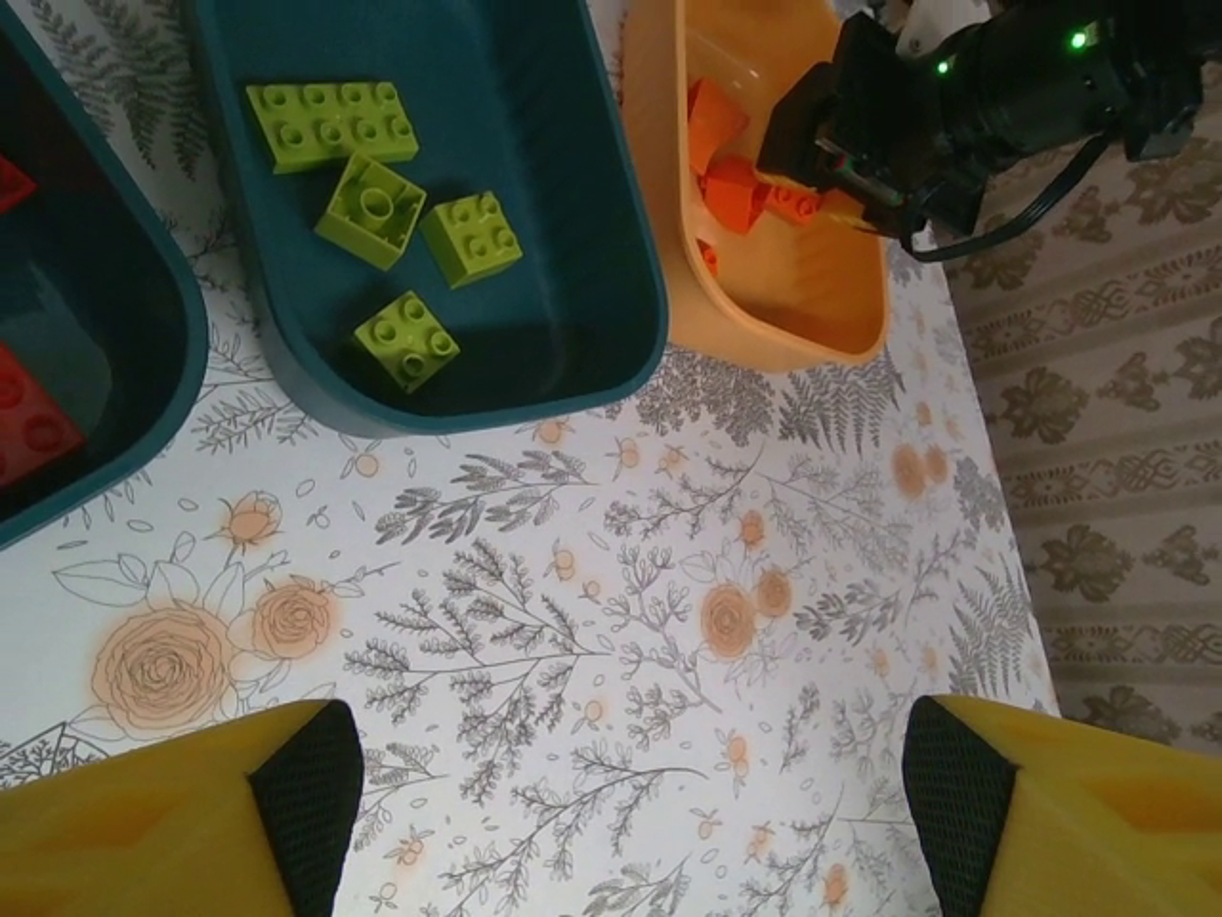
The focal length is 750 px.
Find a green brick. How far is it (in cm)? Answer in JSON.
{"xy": [375, 205], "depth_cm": 30.0}
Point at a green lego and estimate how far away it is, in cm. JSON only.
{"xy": [316, 123], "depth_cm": 29.9}
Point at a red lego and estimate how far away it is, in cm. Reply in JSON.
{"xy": [41, 434], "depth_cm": 21.5}
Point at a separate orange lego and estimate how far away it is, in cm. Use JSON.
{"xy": [715, 119], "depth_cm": 42.5}
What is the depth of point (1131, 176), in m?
0.575
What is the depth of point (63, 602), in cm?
22.9
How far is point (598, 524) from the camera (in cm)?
36.0
